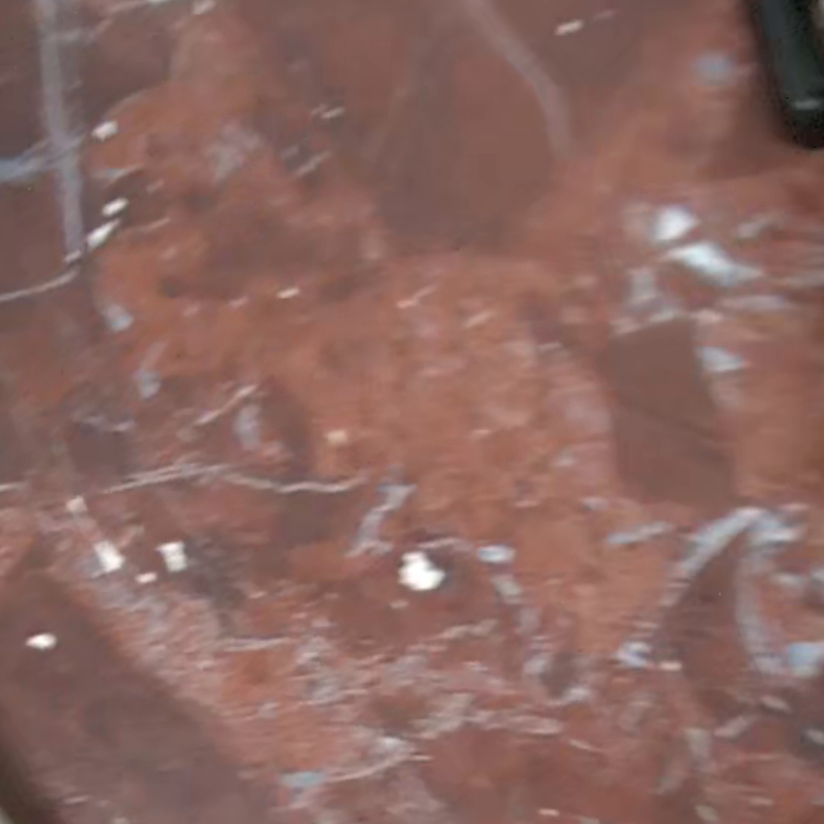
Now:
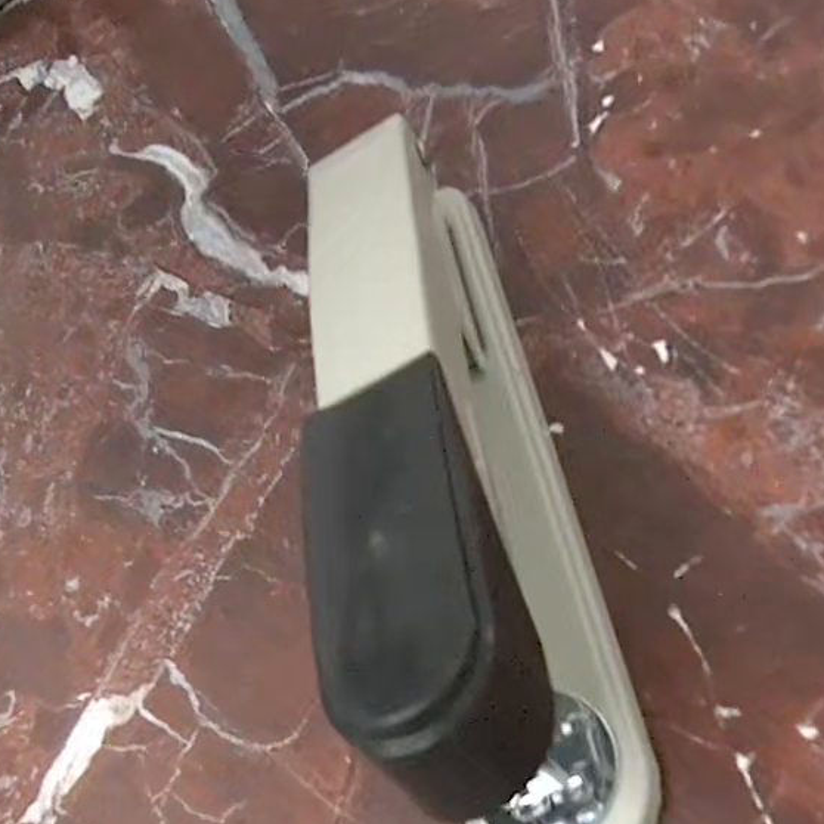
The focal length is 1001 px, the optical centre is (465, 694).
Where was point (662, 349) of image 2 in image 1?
[174, 553]
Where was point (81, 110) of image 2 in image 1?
out of view
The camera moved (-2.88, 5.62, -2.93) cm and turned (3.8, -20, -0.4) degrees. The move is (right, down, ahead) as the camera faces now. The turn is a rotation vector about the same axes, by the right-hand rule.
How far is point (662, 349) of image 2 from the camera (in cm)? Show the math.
In image 1: (174, 553)
Lens distortion: small, but non-square pixels can throw off triangulation
Estimated depth ≈ 20.7 cm
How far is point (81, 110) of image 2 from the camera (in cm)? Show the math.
In image 1: out of view, so can't triangulate
Estimated depth ≈ 31.0 cm
